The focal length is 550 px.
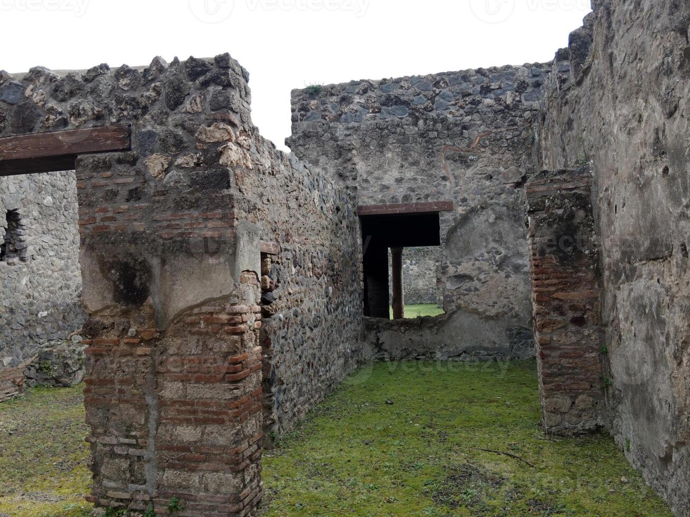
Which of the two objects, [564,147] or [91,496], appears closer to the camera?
[91,496]

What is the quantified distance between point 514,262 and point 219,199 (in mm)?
6225

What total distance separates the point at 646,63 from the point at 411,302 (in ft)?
74.8

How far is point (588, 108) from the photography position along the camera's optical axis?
4777 mm

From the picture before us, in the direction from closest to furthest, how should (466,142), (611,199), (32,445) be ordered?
(611,199) → (32,445) → (466,142)

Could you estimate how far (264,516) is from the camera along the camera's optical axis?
350 centimetres

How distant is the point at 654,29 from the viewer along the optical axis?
312cm

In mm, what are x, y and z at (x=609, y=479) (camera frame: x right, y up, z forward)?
(1835, -1536, 3844)

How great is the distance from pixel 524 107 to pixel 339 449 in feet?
20.6

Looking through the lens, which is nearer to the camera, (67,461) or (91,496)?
(91,496)

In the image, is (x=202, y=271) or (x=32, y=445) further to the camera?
(x=32, y=445)

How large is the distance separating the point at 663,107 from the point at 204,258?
277 cm

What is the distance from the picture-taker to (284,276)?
5328 millimetres

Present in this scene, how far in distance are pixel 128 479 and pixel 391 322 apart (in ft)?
19.7

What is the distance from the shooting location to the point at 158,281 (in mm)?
3475

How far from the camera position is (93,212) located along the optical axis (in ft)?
11.8

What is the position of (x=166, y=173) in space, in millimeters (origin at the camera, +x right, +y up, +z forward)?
(-1131, 540, 3512)

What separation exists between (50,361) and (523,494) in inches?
284

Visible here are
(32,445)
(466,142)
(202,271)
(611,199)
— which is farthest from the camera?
(466,142)

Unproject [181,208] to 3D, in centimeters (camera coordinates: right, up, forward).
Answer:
(-102, 31, 346)

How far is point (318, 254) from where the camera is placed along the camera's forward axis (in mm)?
6586

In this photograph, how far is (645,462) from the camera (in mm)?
3697

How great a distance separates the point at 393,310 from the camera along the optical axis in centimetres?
1595
